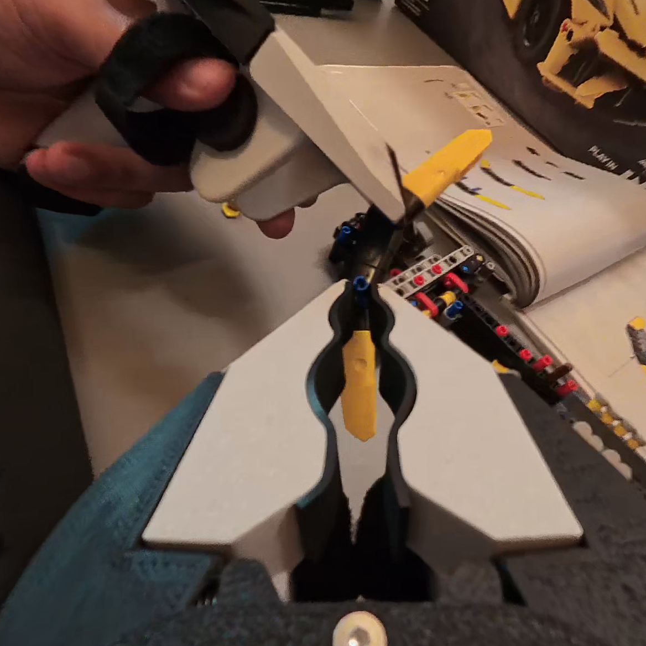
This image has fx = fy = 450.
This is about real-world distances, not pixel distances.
[request] Could you work out the distance between the point at (171, 6) and the point at (430, 161)? Don't use digits.
[reply] One hundred one millimetres
[request] Could you work out the distance between the point at (208, 345) and the point at (638, 426)? Don't use digits.
[reply] Two hundred forty-five millimetres
[request] Could you work out the distance between the point at (468, 232) and the point at (565, 459)? Don't use digits.
[reply] Two hundred forty-three millimetres
[request] For this photo, is the point at (638, 426) or the point at (565, 459) closer to the camera?
[reply] The point at (565, 459)
[request] i need the depth for the point at (468, 232)
Don't use digits.
[reply] Two hundred ninety-one millimetres
